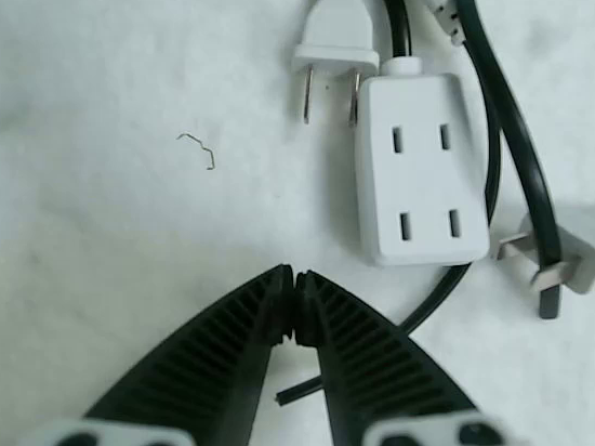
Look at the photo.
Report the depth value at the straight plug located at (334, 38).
Roughly 0.139m from the viewpoint.
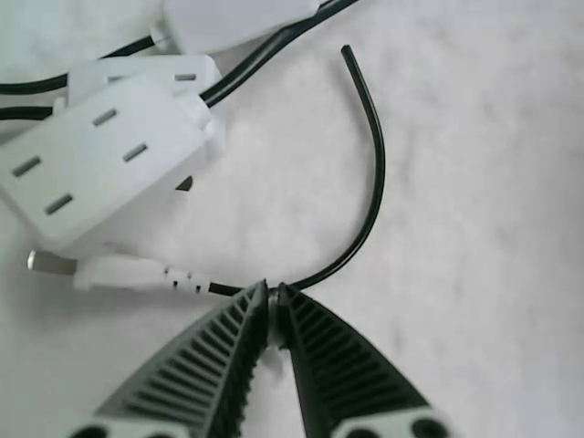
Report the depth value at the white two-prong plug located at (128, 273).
Roughly 0.135m from the viewpoint.
